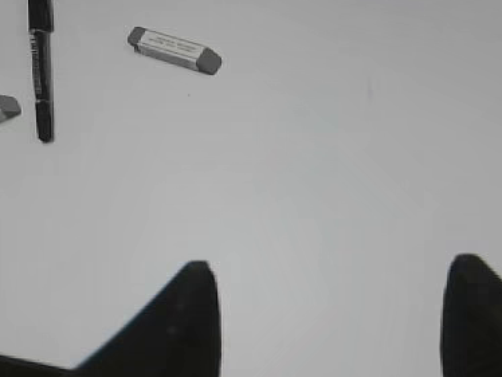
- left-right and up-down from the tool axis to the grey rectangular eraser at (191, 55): Left by 9 cm / down by 4 cm
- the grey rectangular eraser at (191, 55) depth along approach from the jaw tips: 34 cm
